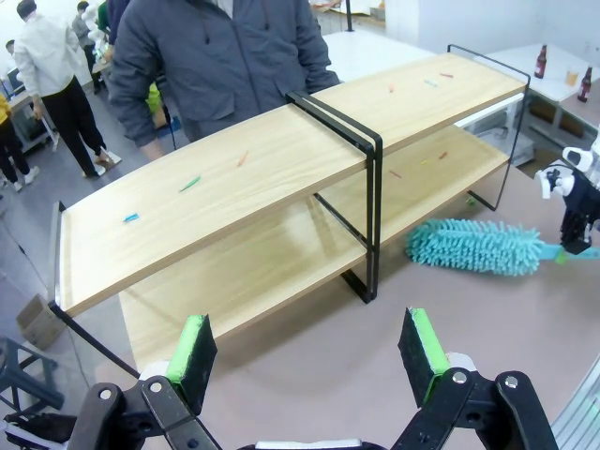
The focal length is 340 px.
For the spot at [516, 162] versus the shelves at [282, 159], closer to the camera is the shelves at [282, 159].
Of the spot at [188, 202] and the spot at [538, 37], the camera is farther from the spot at [538, 37].
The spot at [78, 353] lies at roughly fifty-five inches from the camera.
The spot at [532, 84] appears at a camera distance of fifty-five inches.
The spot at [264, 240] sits twenty-three inches from the camera.
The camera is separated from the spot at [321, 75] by thirty-two inches.
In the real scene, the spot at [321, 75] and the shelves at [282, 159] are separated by twenty inches, point to point.
